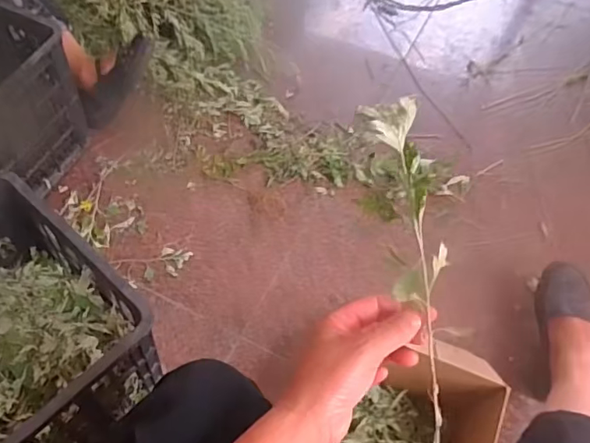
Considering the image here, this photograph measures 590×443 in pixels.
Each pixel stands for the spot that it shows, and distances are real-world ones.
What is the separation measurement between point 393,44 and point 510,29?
278 millimetres

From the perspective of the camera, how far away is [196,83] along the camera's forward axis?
1.175 metres

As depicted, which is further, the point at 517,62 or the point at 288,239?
the point at 517,62

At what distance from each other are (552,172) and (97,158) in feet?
3.061

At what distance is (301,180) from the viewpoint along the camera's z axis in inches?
42.44

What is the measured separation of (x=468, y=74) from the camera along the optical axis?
130.4 cm

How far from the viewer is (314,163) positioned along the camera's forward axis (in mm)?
1101

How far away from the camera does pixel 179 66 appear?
1166mm

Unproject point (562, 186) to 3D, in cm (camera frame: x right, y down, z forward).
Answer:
(51.9, -5.1, 118.7)

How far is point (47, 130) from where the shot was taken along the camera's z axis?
95.0cm

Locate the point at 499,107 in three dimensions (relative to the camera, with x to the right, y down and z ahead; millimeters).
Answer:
(410, -223, 1251)

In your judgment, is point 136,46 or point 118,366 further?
point 136,46

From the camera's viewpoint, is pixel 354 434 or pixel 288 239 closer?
pixel 354 434

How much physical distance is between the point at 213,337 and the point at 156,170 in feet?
1.240

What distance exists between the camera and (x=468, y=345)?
0.906m

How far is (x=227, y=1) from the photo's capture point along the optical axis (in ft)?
3.889

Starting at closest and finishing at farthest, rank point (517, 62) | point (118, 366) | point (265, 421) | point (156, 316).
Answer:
1. point (265, 421)
2. point (118, 366)
3. point (156, 316)
4. point (517, 62)

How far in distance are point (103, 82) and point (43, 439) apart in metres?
0.736

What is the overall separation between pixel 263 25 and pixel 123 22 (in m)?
0.328

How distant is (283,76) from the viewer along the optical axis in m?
1.199

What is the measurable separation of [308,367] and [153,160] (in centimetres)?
81.8

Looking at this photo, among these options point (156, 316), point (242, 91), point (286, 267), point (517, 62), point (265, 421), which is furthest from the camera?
point (517, 62)

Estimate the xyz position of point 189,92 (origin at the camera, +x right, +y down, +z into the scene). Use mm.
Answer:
(-244, -273, 1159)
